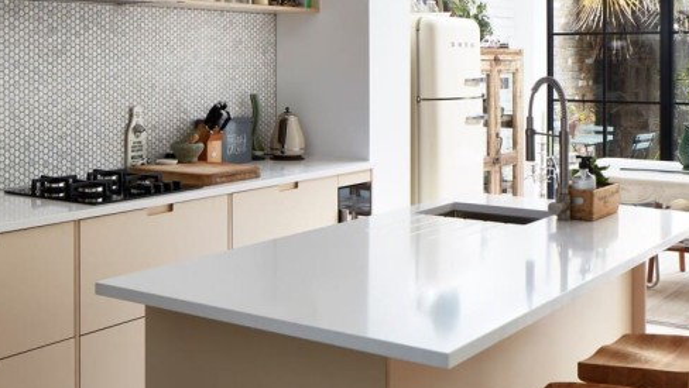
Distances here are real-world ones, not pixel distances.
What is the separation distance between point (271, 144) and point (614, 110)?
12.8 feet

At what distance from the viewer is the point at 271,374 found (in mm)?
2172

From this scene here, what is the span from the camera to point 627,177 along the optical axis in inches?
222

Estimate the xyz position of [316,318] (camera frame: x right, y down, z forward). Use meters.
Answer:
(-0.06, 0.25, 1.96)

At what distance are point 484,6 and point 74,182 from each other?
3.84 m

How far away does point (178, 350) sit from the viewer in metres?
2.34

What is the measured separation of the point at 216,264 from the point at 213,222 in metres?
1.51

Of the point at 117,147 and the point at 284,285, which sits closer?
the point at 284,285

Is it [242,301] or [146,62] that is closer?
[242,301]

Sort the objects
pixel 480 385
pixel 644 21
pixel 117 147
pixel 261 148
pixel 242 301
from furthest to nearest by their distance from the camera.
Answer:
pixel 644 21, pixel 261 148, pixel 117 147, pixel 480 385, pixel 242 301

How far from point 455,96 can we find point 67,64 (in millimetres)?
2490

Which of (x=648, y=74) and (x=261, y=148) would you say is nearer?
(x=261, y=148)

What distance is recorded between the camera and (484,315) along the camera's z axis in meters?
2.02

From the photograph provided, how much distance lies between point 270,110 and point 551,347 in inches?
107

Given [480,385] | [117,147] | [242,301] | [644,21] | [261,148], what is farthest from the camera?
[644,21]

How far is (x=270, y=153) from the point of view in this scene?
506cm

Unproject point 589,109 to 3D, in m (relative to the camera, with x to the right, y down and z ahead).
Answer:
(2.00, -0.70, 8.06)

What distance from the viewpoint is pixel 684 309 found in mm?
5821

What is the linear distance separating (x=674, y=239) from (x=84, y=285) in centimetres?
194

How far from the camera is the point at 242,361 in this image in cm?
222

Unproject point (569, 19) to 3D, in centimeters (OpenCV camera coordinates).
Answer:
(187, -146, 811)

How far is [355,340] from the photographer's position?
72.8 inches

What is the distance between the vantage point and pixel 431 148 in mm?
5546
